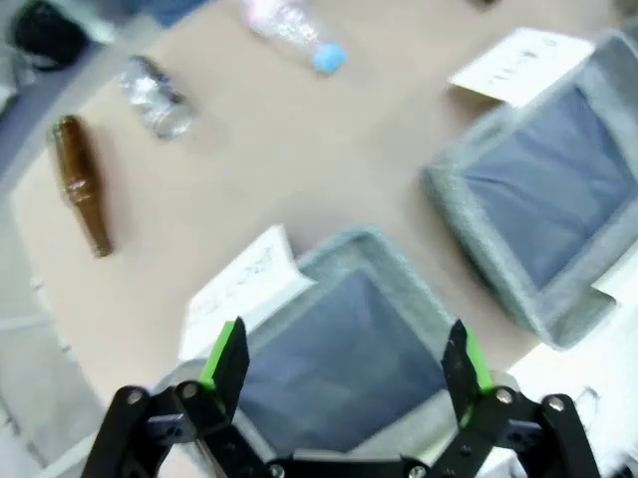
1. How far off is the surface at 544,30 from the surface at 543,100?
4.3in
2. What's the camera depth reading for the surface at 357,415?
14.4in
3. Can you tell if the surface at 543,100 is more than 30in away from the camera?
No
4. Could you estimate how far the surface at 351,380 is from the camera?
14.5in
5. Give the depth of the surface at 544,30 relative to the camera.
13.2in
6. Between the surface at 286,25 and the surface at 357,415, what's the distance?
17.9in
7. What depth would a depth sensor at the camera report for the surface at 520,173?
13.4in
